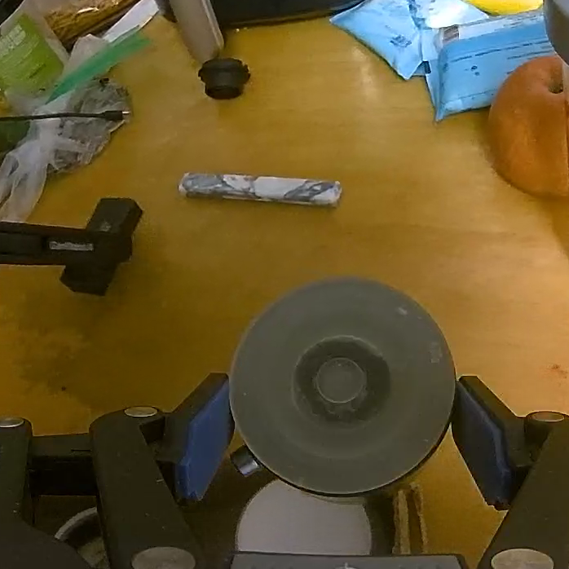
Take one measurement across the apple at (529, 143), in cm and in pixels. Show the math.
True size: about 7.5 cm
Edge pixels: (529, 60), (529, 196)
Size in pixels = 196 - 60 = 136 px
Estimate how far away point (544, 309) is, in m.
0.30
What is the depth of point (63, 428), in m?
0.34
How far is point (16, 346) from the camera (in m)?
0.39
